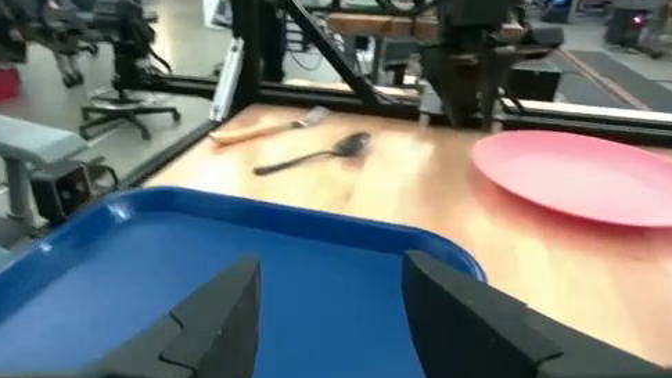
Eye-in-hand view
Q: Is point 257,92 more remote from the camera than point 351,255?
A: yes
Q: Of point 539,281 and point 105,344, which is a longer way from the camera?
A: point 539,281
Q: Point 42,184 is how far from the camera?
A: 366 millimeters
Q: How far would I have to move to get from point 42,184 to point 487,266 in a straight line?
A: 388 millimeters
Q: depth from camera for point 513,280
A: 375 millimeters
